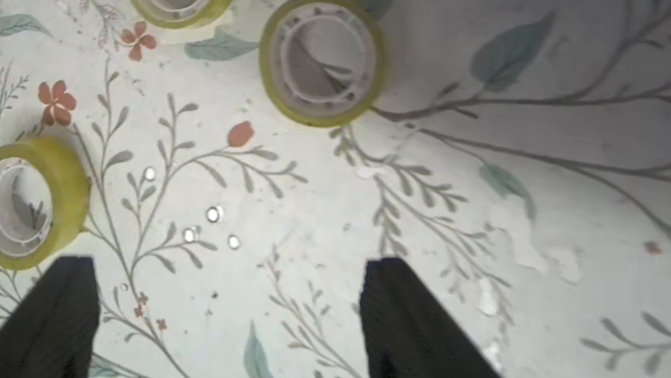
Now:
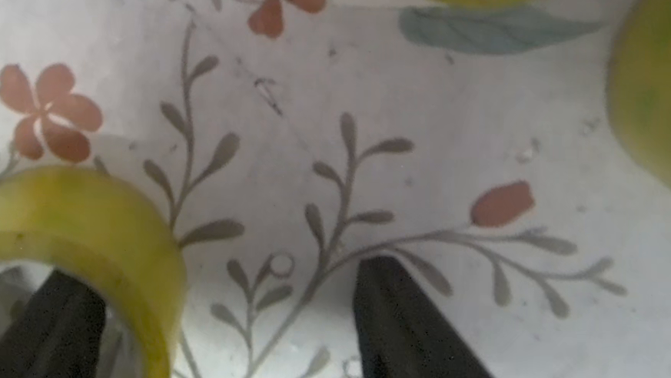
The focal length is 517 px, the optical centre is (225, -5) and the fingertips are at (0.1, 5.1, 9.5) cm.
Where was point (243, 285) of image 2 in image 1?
[134, 186]
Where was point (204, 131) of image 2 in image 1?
[114, 106]
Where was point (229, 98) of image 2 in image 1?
[123, 90]
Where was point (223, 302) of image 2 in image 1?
[126, 197]
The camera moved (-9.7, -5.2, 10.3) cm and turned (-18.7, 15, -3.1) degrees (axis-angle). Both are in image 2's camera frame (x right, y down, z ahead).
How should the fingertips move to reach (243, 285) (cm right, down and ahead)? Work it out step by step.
Match in image 1: (134, 186)
Lens distortion: small
Corrected for the turn = (134, 186) rotated by (18.7, -15, 3.1) degrees = (-12, 8)
Parallax in y = 8 - 285 = -277 px
Pixels from centre = 8 - (-5) = 13 px
Depth = (focal length · move down - pixels from centre · move ahead) / parallax = (517 · (-5.2) - 13 · 10.3) / (-277) = (-2688.4 - 133.9) / (-277) = -2822.3 / (-277) = 10.2 cm
Right of the camera ≈ 0.4 cm
Down from the camera ≈ 5.3 cm
Offset = (right, down, depth) - fingertips = (0.4, 5.3, 10.2) - (0.1, 5.1, 9.5) = (0.3, 0.2, 0.7) cm
Is that point where the fingertips would close? yes
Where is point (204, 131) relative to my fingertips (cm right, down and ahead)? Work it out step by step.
Match in image 1: (114, 106)
Lens distortion: small
Corrected for the turn = (114, 106) rotated by (18.7, -15, 3.1) degrees = (-40, -74)
Parallax in x = -40 - 204 = -244 px
Pixels from centre = -40 - 225 = -265 px
Depth = (focal length · move right - pixels from centre · move ahead) / parallax = (517 · (-9.7) - (-265) · 10.3) / (-244) = (-5014.9 - (-2729.5)) / (-244) = -2285.4 / (-244) = 9.4 cm
Right of the camera ≈ -0.4 cm
Down from the camera ≈ 2.3 cm
Offset = (right, down, depth) - fingertips = (-0.4, 2.3, 9.4) - (0.1, 5.1, 9.5) = (-0.5, -2.8, -0.1) cm
Is that point where the fingertips would close? no
